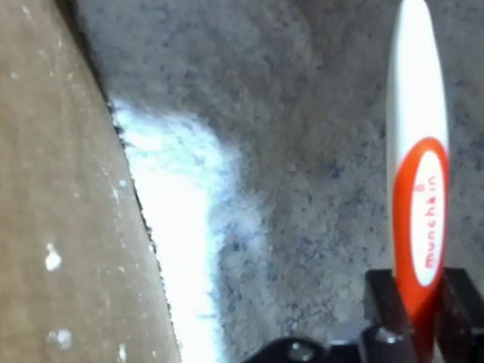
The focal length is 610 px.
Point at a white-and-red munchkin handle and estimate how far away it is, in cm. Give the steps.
Location: (418, 136)
Edge pixels: (388, 180), (448, 179)
Size in pixels = sqrt((448 - 388)^2 + (180 - 179)^2) = 60 px
Physical size ≈ 1.5 cm
Distance = focal length * physical size / size in pixels = 610 * 1.5 / 60 = 15.2 cm
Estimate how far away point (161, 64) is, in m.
0.18
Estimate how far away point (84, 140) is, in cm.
14.3
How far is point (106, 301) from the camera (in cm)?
13.4
